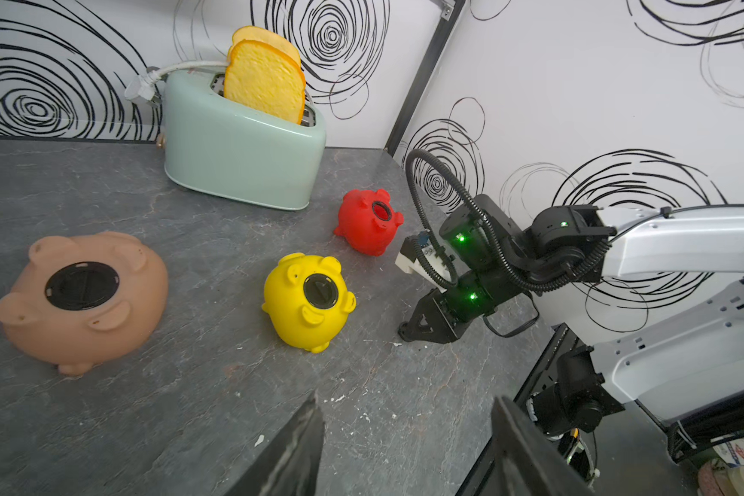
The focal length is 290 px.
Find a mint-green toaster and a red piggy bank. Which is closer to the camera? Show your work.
Mint-green toaster: pixel (238, 153), depth ≈ 44.4 cm
Red piggy bank: pixel (370, 221), depth ≈ 51.4 cm
Comparison: 44.4 < 51.4
Closer: mint-green toaster
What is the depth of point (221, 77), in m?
0.451
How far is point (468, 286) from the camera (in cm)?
37.6
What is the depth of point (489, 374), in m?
0.520
